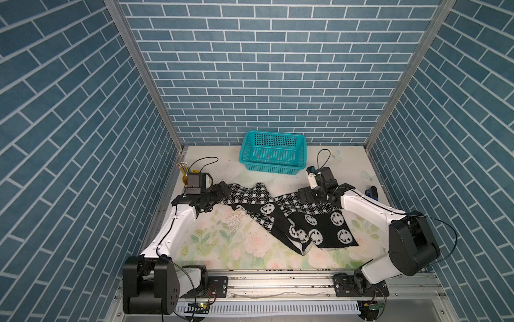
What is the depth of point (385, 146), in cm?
110.2
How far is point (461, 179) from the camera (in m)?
0.672
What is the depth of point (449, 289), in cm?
72.4
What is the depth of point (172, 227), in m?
0.495
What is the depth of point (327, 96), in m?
1.007
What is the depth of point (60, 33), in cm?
53.2
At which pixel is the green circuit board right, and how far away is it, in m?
(381, 305), 0.706 m
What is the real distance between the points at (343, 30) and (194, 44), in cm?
60.7
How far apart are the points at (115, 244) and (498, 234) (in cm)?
124.0
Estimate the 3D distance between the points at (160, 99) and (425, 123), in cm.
122.6
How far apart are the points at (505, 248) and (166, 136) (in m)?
1.416
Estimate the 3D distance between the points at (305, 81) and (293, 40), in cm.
19.1
